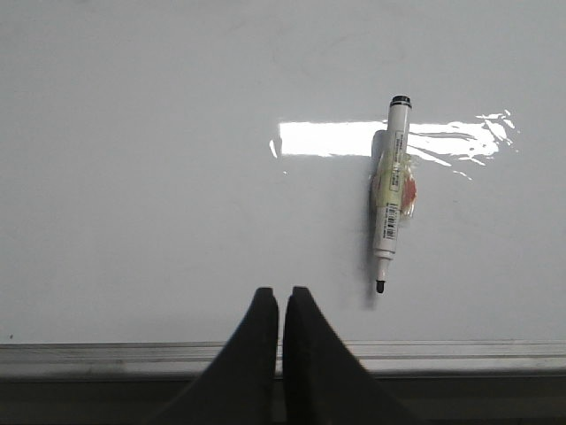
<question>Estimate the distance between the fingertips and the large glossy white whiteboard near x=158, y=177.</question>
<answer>about 8.4 inches</answer>
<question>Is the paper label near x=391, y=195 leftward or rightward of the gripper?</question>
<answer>right</answer>
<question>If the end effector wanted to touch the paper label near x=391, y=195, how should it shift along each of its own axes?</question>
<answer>2.9 inches to the right, 1.1 inches down, 6.7 inches forward</answer>
